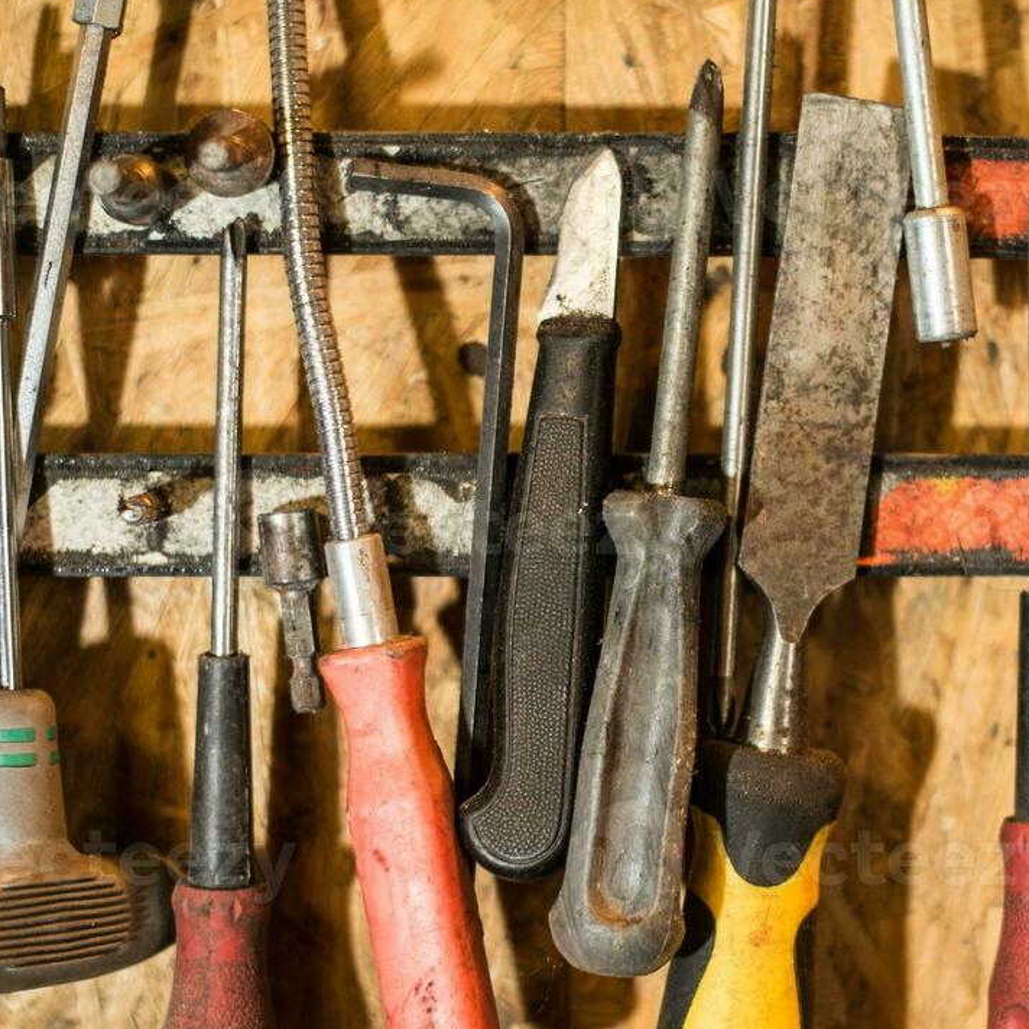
> What gripper opening do I need for the black rubber grip at (548, 606)? Use inches.
0.8 inches
> what depth is the black rubber grip at (548, 606) at
Use inches.
17.9 inches
> Tell me how long the gray handle screwdriver at (651, 642) is, end to end. Use inches.
7.5 inches
> Estimate the true distance between the gray handle screwdriver at (651, 642) and the black rubber grip at (548, 606). Use inches.
1.0 inches
